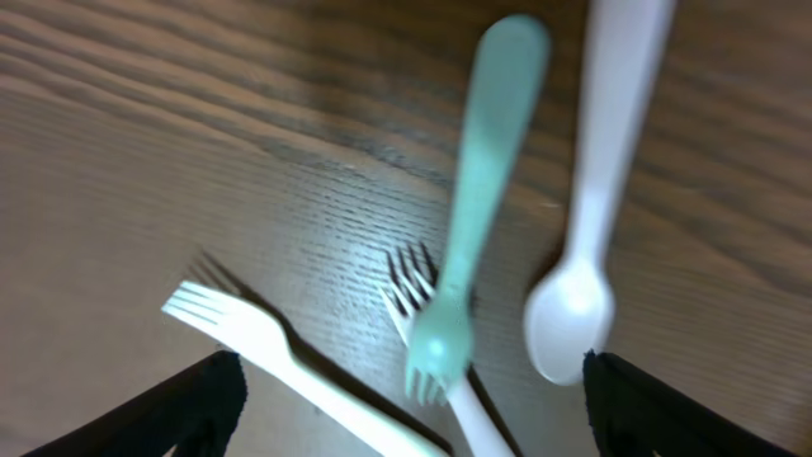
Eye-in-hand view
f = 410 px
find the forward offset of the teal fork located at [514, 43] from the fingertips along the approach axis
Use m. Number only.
0.080
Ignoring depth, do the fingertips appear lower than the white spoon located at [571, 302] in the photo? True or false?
true
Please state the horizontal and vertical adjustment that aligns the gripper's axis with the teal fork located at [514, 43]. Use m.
right: 0.036, then up: 0.067
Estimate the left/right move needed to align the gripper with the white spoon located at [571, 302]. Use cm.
right: 6.7
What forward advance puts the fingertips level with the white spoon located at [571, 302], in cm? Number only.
6.7
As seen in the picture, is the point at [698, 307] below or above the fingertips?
above
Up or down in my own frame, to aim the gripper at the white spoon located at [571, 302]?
down
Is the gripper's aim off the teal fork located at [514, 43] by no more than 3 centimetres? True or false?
false
